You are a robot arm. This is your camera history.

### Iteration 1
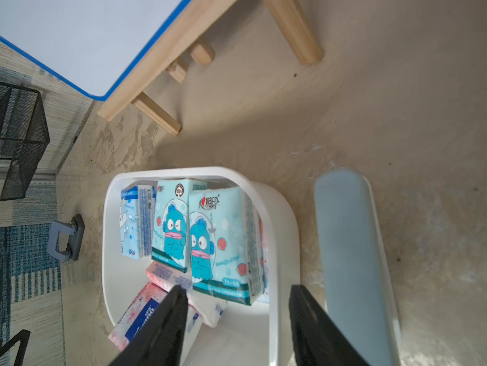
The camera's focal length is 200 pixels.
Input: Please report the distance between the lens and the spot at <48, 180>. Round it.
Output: about 0.73 m
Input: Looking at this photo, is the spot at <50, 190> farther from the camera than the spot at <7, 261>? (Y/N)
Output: Y

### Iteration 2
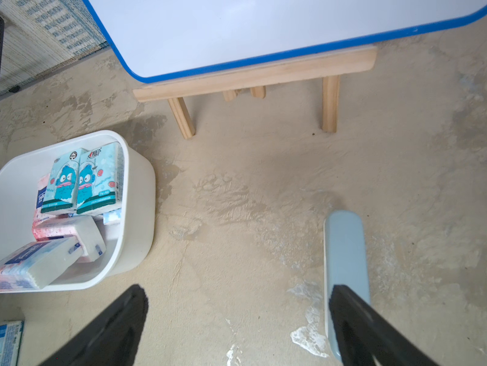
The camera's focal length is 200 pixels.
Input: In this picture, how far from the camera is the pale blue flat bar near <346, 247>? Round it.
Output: about 0.17 m
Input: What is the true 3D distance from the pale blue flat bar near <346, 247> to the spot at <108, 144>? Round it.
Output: about 0.28 m

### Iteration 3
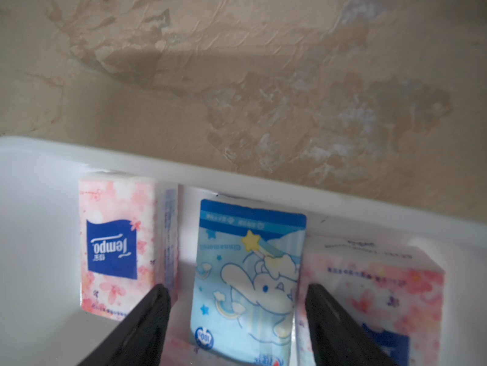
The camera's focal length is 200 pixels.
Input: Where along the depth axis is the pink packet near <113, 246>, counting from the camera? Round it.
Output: about 0.11 m
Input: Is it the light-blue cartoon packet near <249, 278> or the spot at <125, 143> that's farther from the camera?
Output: the spot at <125, 143>
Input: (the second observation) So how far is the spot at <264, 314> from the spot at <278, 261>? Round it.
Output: about 0.05 m
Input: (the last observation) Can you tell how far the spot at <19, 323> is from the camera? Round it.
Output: about 0.12 m
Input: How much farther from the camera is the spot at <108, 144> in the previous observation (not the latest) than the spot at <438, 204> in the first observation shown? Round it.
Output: 0.13 m
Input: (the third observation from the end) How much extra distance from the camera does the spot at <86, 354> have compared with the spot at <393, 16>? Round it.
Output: about 0.33 m
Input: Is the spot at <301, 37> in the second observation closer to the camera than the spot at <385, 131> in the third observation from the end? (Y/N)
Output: N
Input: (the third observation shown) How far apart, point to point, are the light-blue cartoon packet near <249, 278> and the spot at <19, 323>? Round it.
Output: about 0.14 m
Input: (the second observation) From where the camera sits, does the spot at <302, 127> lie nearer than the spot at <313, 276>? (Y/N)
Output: N
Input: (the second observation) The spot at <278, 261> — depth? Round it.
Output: about 0.22 m
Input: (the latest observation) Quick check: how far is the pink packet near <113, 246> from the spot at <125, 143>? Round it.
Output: about 0.07 m
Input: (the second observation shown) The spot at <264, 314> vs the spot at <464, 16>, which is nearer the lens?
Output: the spot at <464, 16>
